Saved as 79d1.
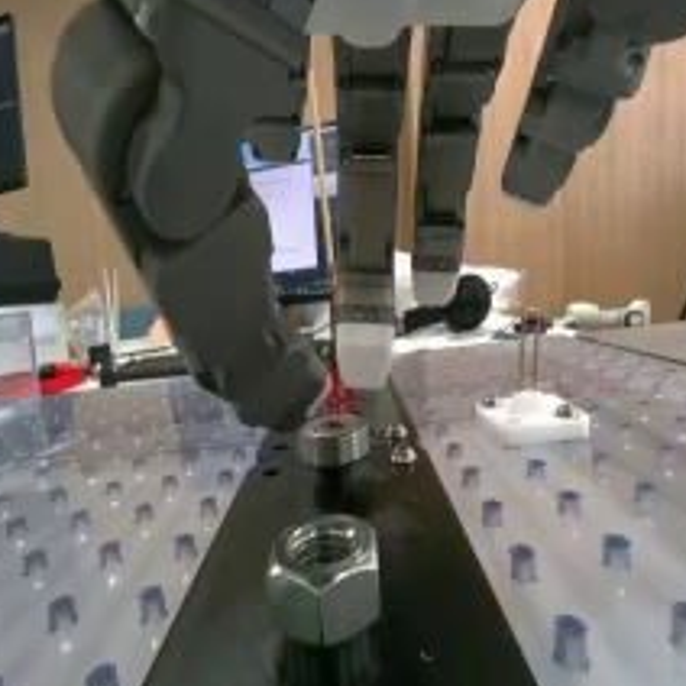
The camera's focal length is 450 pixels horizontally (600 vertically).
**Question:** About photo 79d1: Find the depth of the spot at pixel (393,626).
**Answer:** 0.088 m from the camera.

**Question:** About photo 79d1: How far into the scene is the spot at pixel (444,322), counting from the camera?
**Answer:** It's 1.030 m away.

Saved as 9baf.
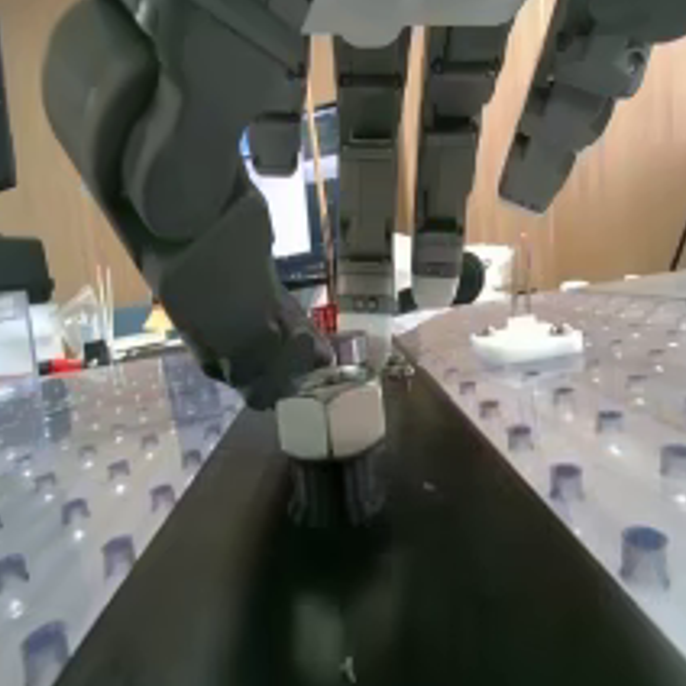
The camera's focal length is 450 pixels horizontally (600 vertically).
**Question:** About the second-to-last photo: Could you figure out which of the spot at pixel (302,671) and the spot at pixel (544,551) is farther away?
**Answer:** My answer is the spot at pixel (544,551).

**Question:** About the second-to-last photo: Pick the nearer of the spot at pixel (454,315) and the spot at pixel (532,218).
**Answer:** It looks like the spot at pixel (454,315) is nearer.

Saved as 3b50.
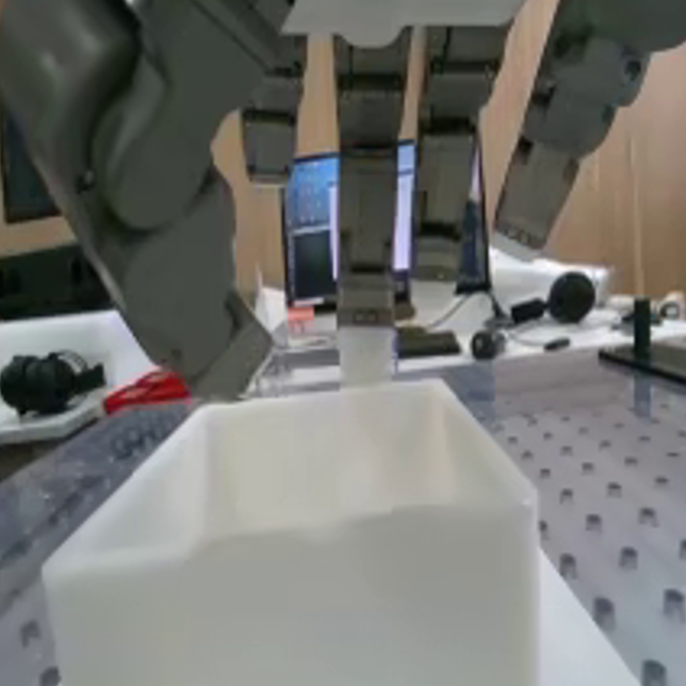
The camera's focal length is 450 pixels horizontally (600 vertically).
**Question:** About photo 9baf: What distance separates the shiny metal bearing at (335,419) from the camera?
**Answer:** That's 0.073 m.

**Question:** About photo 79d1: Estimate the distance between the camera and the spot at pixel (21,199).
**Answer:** Roughly 2.780 m from the viewpoint.

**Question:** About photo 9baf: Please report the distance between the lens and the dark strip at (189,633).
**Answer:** Depth: 0.060 m.

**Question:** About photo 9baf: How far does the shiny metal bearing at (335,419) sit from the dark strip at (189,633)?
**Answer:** Best guess: 0.031 m.

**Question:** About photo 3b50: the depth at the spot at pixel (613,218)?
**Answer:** That's 2.711 m.

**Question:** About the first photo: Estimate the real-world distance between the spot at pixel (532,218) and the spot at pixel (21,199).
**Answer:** approx 3.133 m

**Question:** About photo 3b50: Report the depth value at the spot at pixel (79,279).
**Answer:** Approximately 1.082 m.

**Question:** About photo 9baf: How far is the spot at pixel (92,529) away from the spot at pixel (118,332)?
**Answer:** Around 2.610 m, point to point.

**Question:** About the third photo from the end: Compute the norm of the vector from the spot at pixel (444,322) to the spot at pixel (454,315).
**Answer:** Close to 0.046 m.

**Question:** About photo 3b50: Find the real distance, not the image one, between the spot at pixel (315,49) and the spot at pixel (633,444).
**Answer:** That's roughly 2.899 m.

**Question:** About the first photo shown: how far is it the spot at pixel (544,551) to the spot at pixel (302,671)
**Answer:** I'd say 0.074 m.

